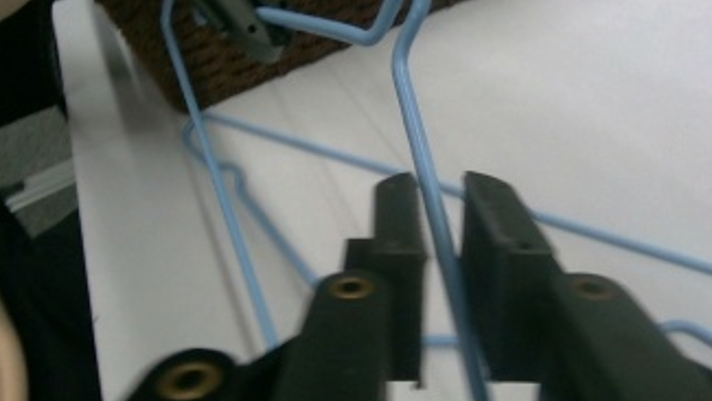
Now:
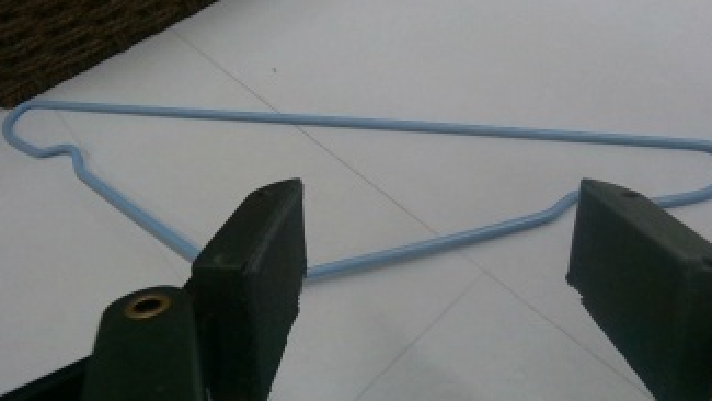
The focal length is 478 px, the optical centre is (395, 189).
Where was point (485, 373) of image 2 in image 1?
out of view
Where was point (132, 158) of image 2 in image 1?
[281, 187]
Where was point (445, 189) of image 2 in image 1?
hidden
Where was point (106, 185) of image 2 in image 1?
[258, 209]
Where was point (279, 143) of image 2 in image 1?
hidden
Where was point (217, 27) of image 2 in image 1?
[365, 67]
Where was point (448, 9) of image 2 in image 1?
[583, 89]
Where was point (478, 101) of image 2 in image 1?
[596, 199]
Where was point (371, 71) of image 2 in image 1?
[498, 143]
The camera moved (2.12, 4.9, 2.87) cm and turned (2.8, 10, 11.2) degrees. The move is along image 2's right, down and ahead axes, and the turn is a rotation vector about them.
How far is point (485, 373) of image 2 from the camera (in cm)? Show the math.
Match in image 1: out of view, so can't triangulate
Depth by eye ≈ 16.8 cm
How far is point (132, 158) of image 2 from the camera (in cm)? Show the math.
Match in image 1: (281, 187)
Lens distortion: small
Corrected for the turn = (281, 187) rotated by (-2.8, -10, -11.2) degrees = (192, 243)
Parallax in y = 243 - 158 = 85 px
Pixels from centre = 243 - 189 = 54 px
Depth = (focal length × move down - pixels from centre × move ahead) / parallax = (478 × 4.9 - 54 × 2.87) / 85 = (2342.2 - 154.98) / 85 = 2187.22 / 85 = 25.7 cm
